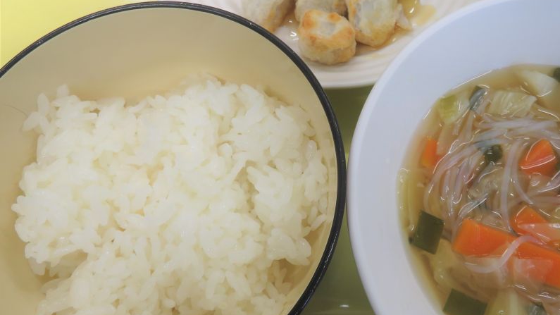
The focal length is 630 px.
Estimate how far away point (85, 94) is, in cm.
24.7
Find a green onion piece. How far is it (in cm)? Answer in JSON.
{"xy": [427, 232], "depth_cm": 20.9}
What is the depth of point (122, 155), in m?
0.232
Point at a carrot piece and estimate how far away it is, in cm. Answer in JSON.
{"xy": [525, 252], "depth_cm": 20.4}
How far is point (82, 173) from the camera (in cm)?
22.2
